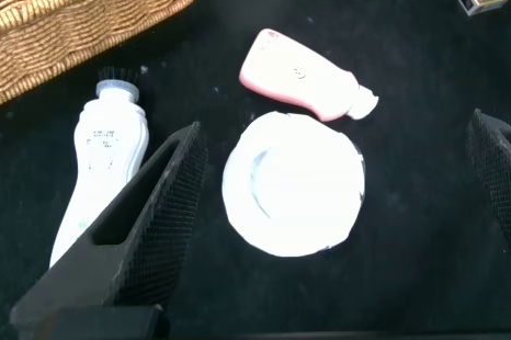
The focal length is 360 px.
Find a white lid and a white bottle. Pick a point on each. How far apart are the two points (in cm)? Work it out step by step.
White lid: at (364, 103), depth: about 30.1 cm
White bottle: at (111, 136), depth: about 21.5 cm
Gap in the image plane: about 17.1 cm
Depth gap = 30.1 - 21.5 = 8.6 cm
Distance = sqrt(gap in the image plane^2 + depth gap^2) = sqrt(17.1^2 + 8.6^2) = 19.1 cm
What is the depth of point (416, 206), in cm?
30.4
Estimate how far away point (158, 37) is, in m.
0.29
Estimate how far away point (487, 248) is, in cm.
31.0
